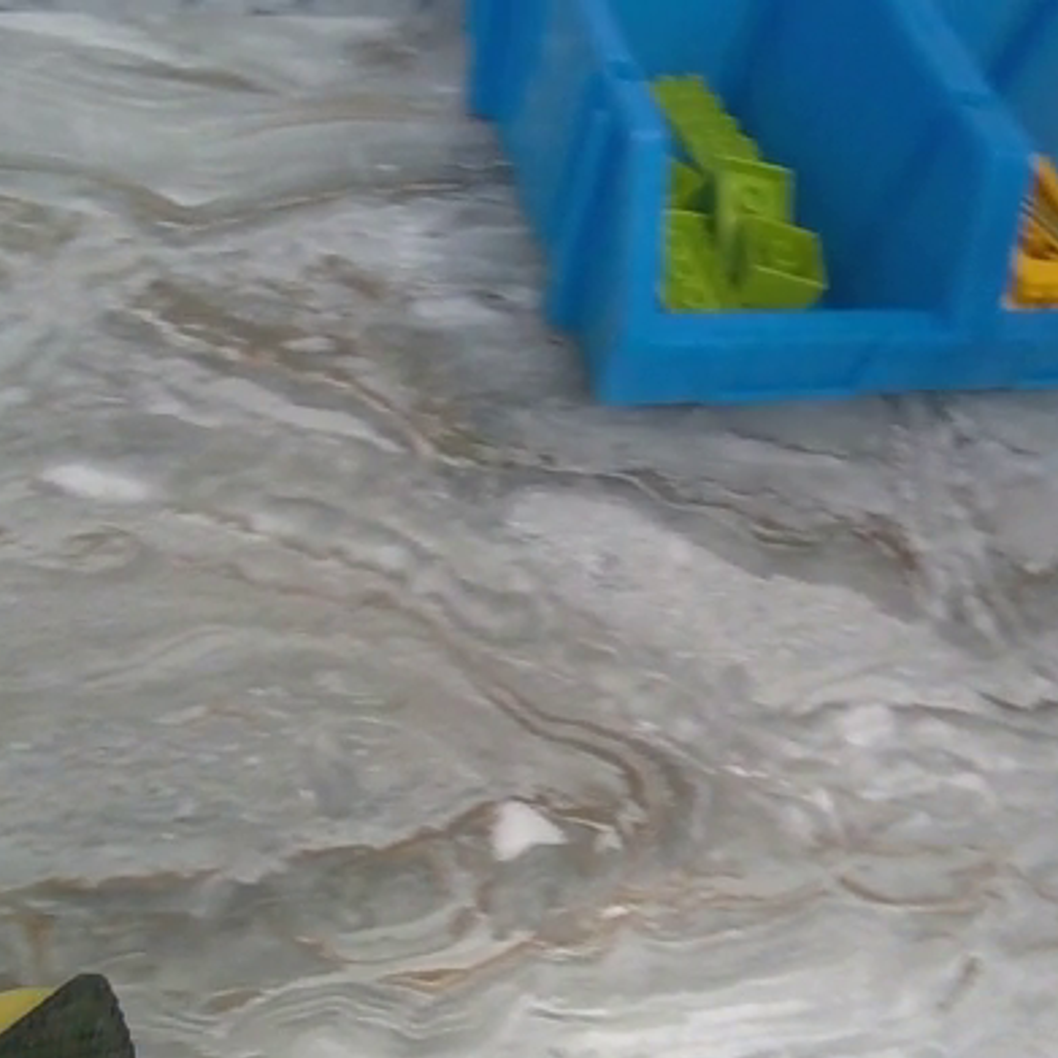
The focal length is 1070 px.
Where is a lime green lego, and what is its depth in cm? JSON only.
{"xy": [777, 258], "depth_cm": 44.1}
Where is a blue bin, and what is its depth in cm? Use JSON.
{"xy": [910, 109], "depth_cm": 42.0}
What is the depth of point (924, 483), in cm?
45.2
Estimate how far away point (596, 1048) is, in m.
0.298
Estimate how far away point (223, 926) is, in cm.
28.7
